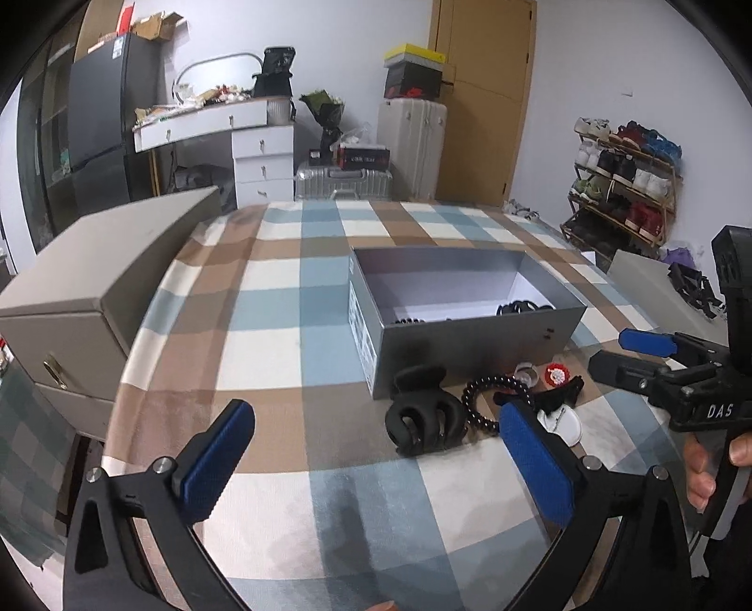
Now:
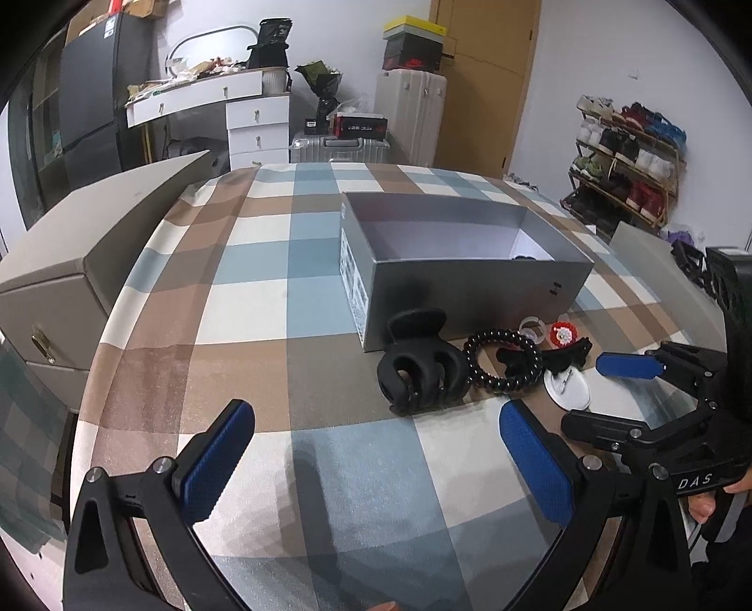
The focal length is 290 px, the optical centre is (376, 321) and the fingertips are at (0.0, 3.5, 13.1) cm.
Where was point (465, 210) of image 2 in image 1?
[465, 259]
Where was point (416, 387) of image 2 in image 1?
[419, 433]
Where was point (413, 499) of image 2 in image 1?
[417, 528]
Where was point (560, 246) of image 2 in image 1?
[555, 290]
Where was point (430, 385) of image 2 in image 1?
[431, 432]
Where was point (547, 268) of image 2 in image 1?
[541, 317]
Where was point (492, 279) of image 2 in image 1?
[489, 332]
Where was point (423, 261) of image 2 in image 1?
[426, 322]
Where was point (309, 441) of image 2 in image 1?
[324, 480]
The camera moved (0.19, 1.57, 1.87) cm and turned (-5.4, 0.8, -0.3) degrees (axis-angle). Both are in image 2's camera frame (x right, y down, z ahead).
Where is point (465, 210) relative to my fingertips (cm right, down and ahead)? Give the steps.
Same point in image 1: (465, 259)
Lens distortion: too large to triangulate
Depth by eye: about 23.0 cm
Right of the camera: about 7.6 cm
Down from the camera: about -9.6 cm
Offset = (right, down, depth) - fingertips = (7.6, -9.6, 23.0) - (0.0, 3.5, 13.1) = (7.6, -13.1, 9.9) cm
Between the fingers? no
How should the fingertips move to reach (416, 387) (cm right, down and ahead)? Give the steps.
Same point in image 1: (419, 433)
Lens distortion: too large to triangulate
Depth by eye: about 14.0 cm
Right of the camera = (x - centre x) * depth / focal length = (416 - 376) * 14.0 / 290 = 1.9 cm
Down from the camera = (y - centre y) * depth / focal length = (387 - 321) * 14.0 / 290 = 3.2 cm
Offset = (right, down, depth) - fingertips = (1.9, 3.2, 14.0) - (0.0, 3.5, 13.1) = (1.9, -0.3, 0.9) cm
Between the fingers? maybe
